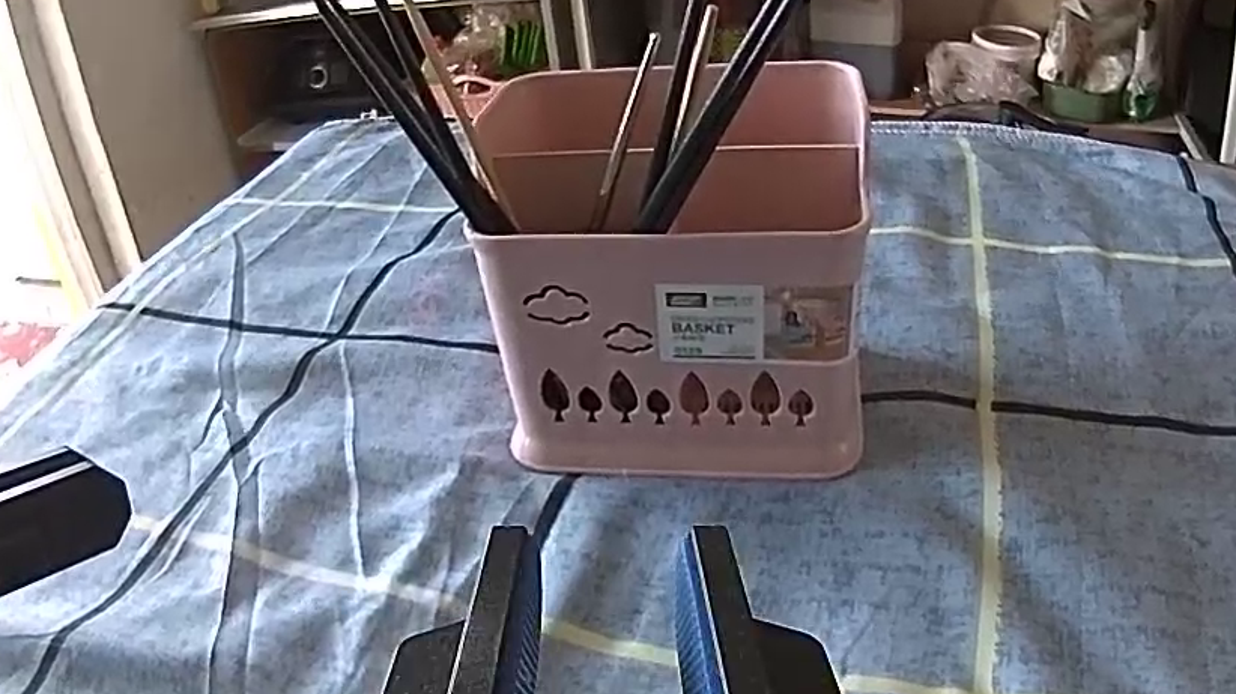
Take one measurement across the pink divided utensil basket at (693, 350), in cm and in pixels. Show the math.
Real size ≈ 13.9 cm
Opposite edges: (478, 269), (862, 269)
Size in pixels = 862 − 478 = 384 px
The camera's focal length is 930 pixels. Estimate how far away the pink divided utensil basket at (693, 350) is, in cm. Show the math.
Distance from the camera = focal length × real size / size in pixels = 930 × 13.9 / 384 = 33.7 cm
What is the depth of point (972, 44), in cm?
149.6
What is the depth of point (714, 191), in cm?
35.0
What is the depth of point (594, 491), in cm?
36.5
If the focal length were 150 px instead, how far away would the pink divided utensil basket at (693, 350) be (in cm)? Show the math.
Distance from the camera = focal length × real size / size in pixels = 150 × 13.9 / 384 = 5.4 cm
